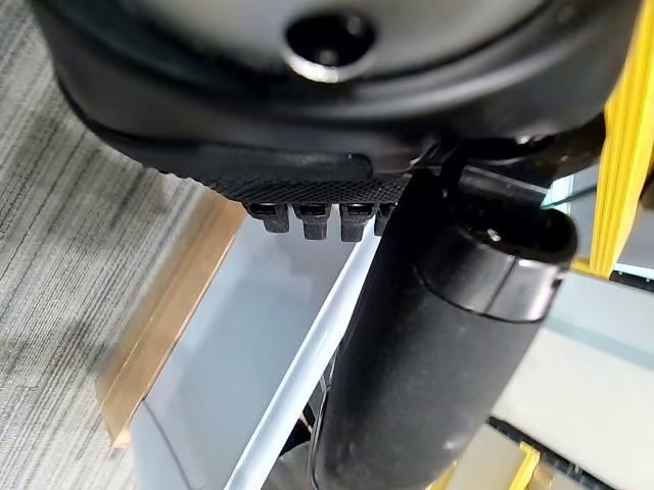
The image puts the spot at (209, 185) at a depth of 9.4 centimetres.
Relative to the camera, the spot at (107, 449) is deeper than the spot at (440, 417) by 54.0 centimetres.
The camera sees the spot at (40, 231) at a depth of 45.5 centimetres.
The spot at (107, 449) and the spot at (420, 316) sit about 82.3 centimetres from each other.
